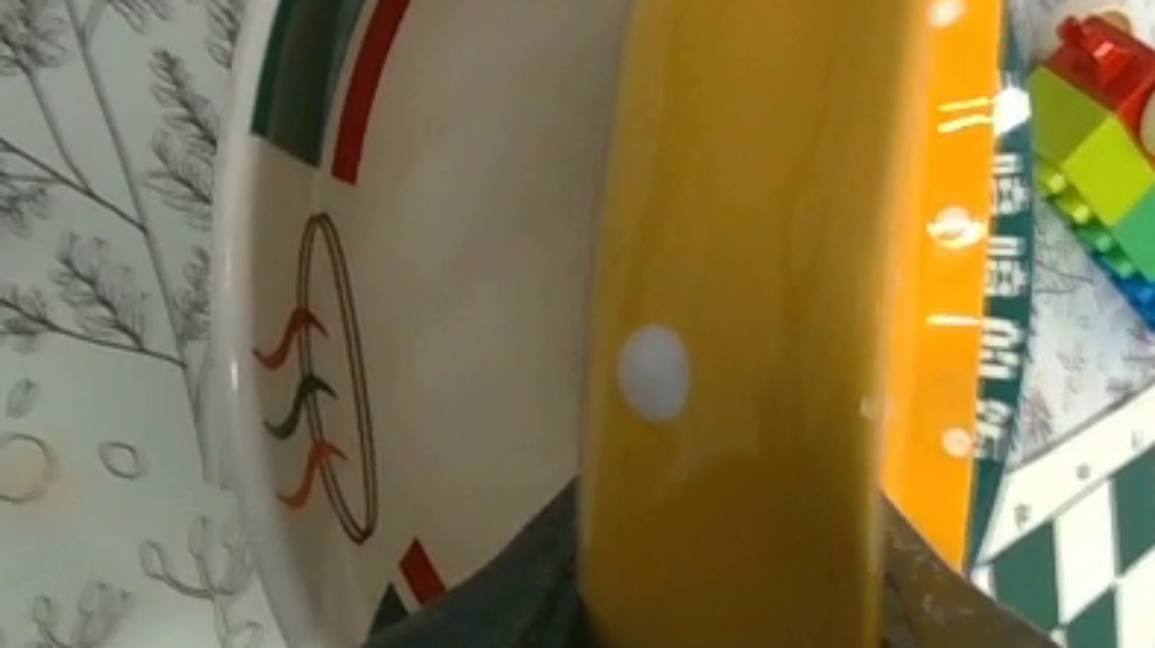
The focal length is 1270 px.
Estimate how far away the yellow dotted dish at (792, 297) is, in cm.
10.0
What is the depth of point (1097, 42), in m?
0.318
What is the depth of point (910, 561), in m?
0.114
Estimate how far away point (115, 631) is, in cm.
18.0
